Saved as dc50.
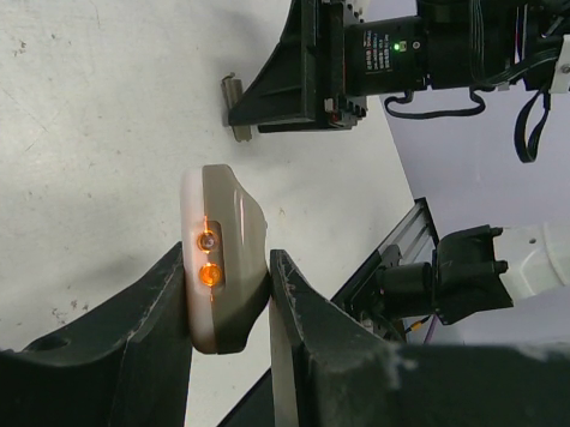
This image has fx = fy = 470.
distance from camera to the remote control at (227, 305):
4.5 inches.
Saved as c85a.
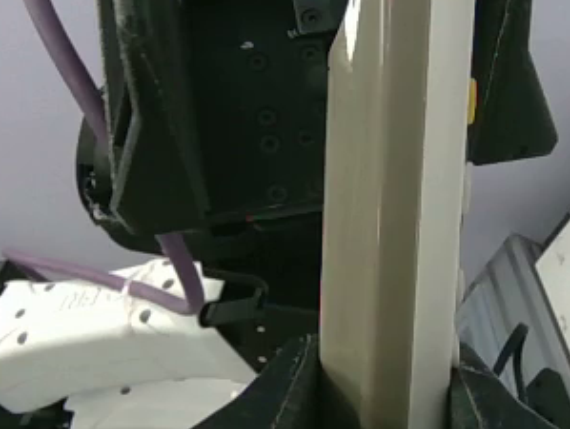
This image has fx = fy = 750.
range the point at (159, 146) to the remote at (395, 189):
2.7 inches.
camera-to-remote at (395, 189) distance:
4.4 inches.
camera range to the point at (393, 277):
4.4 inches.
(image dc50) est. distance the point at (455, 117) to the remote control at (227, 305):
29.5 inches.
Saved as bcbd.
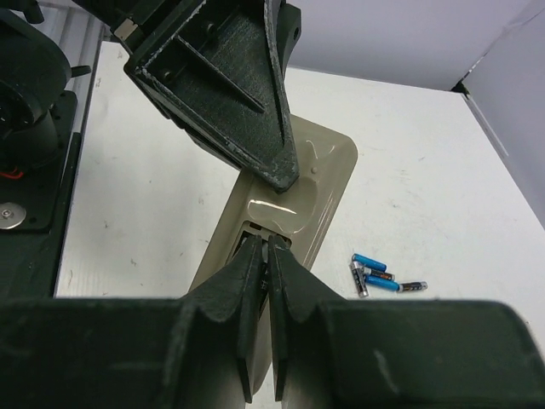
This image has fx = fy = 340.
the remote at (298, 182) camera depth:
5.9 inches.
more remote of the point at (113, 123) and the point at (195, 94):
The point at (113, 123).
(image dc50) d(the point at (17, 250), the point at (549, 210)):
30.2 inches.
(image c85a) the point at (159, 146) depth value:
6.5 inches.
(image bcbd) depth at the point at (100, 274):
12.9 inches.
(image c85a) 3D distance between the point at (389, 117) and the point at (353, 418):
1.9 inches.
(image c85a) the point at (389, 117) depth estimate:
4.4 inches.
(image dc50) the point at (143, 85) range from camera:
13.0 inches.
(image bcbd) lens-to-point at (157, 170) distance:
16.0 inches.
